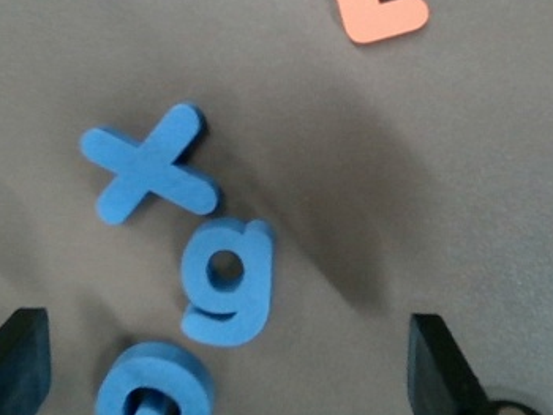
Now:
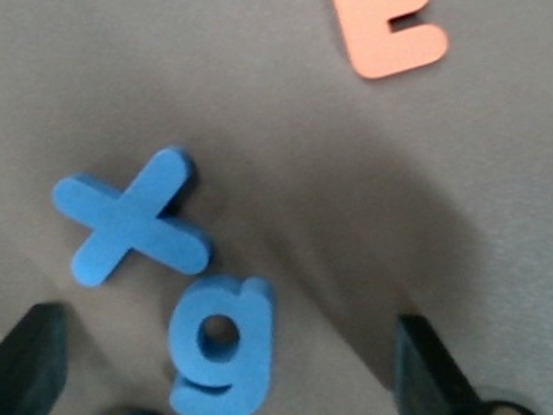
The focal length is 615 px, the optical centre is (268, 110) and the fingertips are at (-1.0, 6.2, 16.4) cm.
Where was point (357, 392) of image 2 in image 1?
[346, 323]
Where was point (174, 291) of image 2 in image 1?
[187, 229]
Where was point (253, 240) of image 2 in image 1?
[256, 186]
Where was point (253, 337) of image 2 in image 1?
[256, 270]
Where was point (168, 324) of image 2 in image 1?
[181, 258]
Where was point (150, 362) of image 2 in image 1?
[165, 291]
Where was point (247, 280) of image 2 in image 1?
[251, 221]
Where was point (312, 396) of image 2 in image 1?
[306, 326]
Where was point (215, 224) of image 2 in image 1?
[223, 171]
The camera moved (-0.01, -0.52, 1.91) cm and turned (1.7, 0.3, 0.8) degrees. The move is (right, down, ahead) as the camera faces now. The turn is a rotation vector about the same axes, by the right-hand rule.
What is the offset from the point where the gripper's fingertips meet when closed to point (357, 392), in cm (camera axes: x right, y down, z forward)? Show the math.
Same point in image 1: (346, 323)
Lens distortion: small
Corrected for the turn = (346, 323) rotated by (-1.7, -0.3, -0.8) degrees = (347, 342)
Shift in y = 342 - 392 = -50 px
Pixels from centre = 342 - 110 = 232 px
Depth = (focal length * move down - pixels from centre * move ahead) / shift = (615 * (-0.52) - 232 * 1.91) / (-50) = (-319.8 - 443.12) / (-50) = -762.92 / (-50) = 15.3 cm
Right of the camera = (x - centre x) * depth / focal length = (357 - 268) * 15.3 / 615 = 2.2 cm
Down from the camera = (y - centre y) * depth / focal length = (392 - 110) * 15.3 / 615 = 7.0 cm
From the fingertips = (right, down, depth) - fingertips = (2.2, 7.0, 15.3) - (-1.0, 6.2, 16.4) = (3.2, 0.8, -1.1) cm
If I closed now, would that point be between the fingertips? maybe
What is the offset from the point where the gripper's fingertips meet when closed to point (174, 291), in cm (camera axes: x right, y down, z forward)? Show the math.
Same point in image 1: (187, 229)
Lens distortion: small
Corrected for the turn = (187, 229) rotated by (-1.7, -0.3, -0.8) degrees = (185, 249)
Shift in y = 249 - 291 = -42 px
Pixels from centre = 249 - 110 = 139 px
Depth = (focal length * move down - pixels from centre * move ahead) / shift = (615 * (-0.52) - 139 * 1.91) / (-42) = (-319.8 - 265.49) / (-42) = -585.29 / (-42) = 13.9 cm
Right of the camera = (x - centre x) * depth / focal length = (174 - 268) * 13.9 / 615 = -2.1 cm
Down from the camera = (y - centre y) * depth / focal length = (291 - 110) * 13.9 / 615 = 4.1 cm
From the fingertips = (right, down, depth) - fingertips = (-2.1, 4.1, 13.9) - (-1.0, 6.2, 16.4) = (-1.1, -2.1, -2.5) cm
If I closed now, would that point be between the fingertips? no
